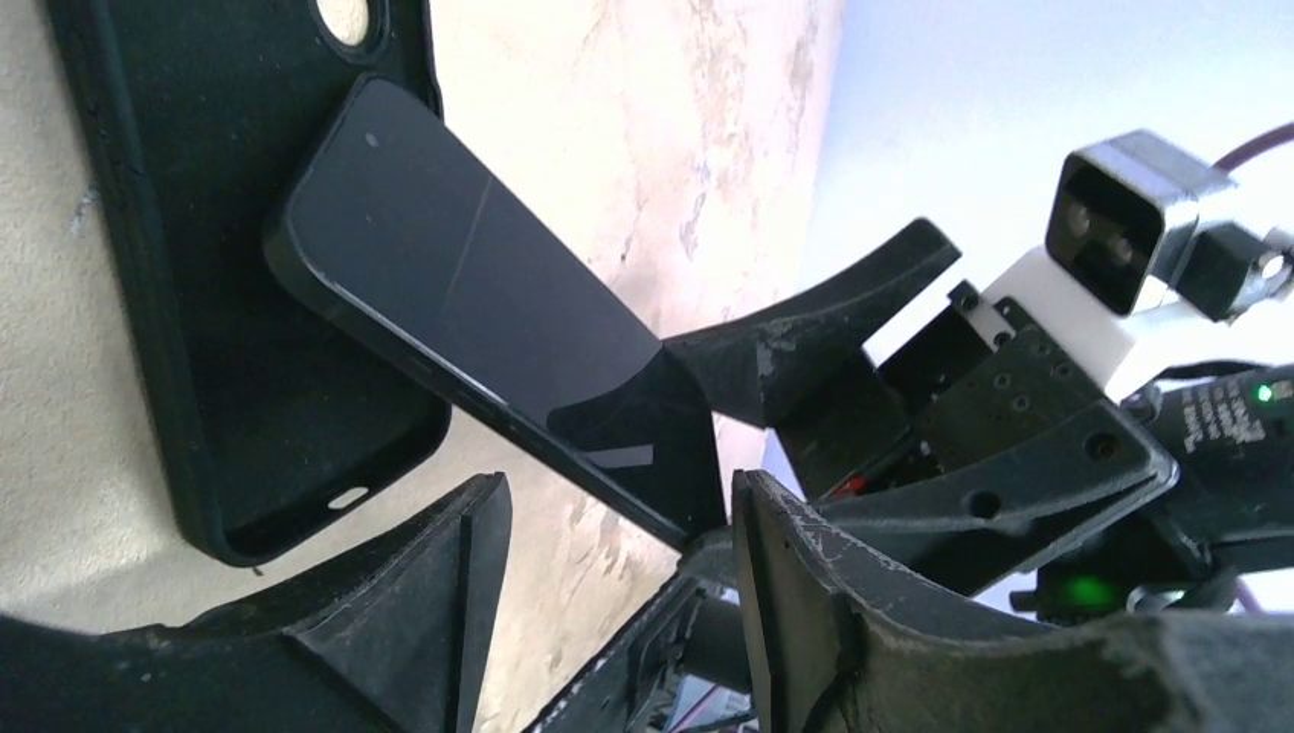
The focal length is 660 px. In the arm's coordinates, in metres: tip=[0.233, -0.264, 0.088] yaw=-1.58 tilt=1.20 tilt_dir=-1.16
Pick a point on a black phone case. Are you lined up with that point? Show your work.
Black phone case: at (208, 80)
Spot straight below the gripper: (592, 476)
Error right in the image ≈ -0.021 m
Error up in the image ≈ 0.083 m
Image right, in the arm's axes = (cos(yaw), sin(yaw)) = (cos(-1.58), sin(-1.58)) = (-0.009, -1.000)
Image up, in the arm's axes = (-sin(yaw), cos(yaw)) = (1.000, -0.009)
Move = error right × image right + error up × image up = -0.021 × (-0.009, -1.000) + 0.083 × (1.000, -0.009) = (0.083, 0.020) m
New position = tip + move = (0.233, -0.264) + (0.083, 0.020) = (0.316, -0.244) m
Distance to move = √(0.083² + 0.020²) = 0.085 m
Lined up (within 0.02 m)? 0.085 ≥ 0.02, so no
